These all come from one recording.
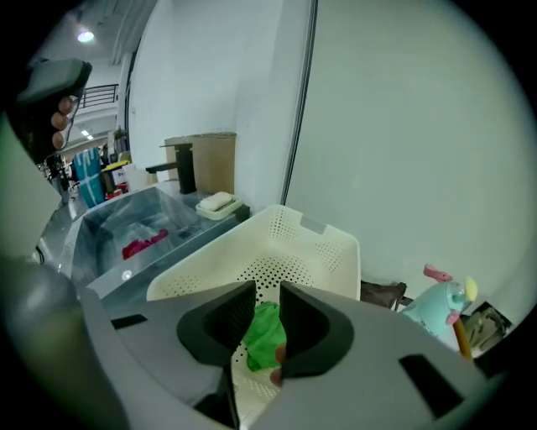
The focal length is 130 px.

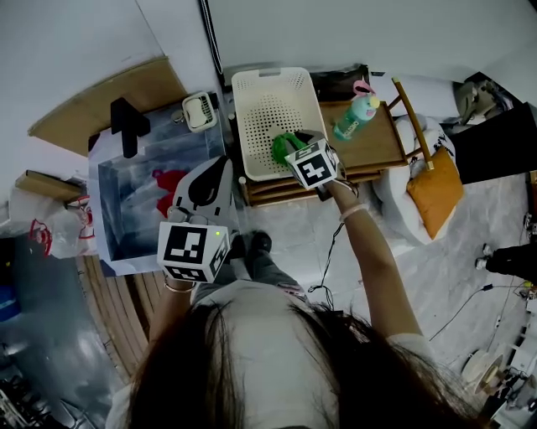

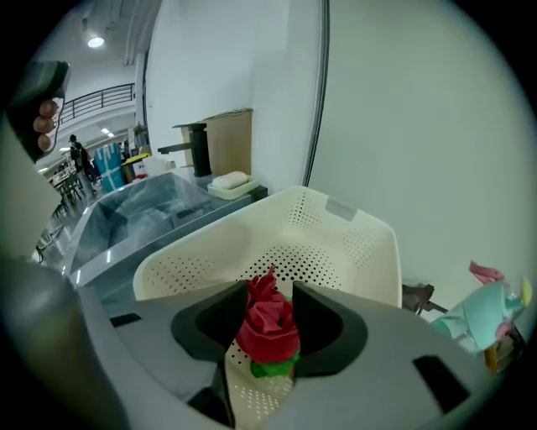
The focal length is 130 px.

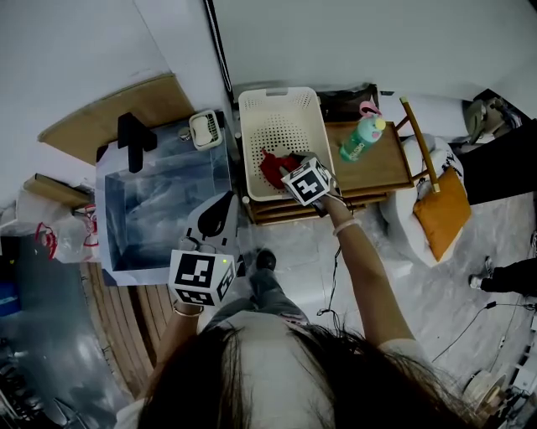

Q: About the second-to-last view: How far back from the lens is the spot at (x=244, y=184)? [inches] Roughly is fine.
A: 11 inches
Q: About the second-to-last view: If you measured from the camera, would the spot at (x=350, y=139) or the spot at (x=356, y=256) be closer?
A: The spot at (x=356, y=256)
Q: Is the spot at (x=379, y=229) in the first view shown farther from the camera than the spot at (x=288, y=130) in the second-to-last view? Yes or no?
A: Yes
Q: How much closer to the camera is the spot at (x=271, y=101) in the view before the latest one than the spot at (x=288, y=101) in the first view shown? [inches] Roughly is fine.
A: 3 inches
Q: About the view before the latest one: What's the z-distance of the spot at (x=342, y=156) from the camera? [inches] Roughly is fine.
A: 15 inches
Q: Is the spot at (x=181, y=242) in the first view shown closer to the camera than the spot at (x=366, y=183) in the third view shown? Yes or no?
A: Yes
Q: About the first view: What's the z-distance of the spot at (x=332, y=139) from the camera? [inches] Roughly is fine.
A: 15 inches
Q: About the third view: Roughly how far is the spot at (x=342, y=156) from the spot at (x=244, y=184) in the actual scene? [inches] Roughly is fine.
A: 14 inches
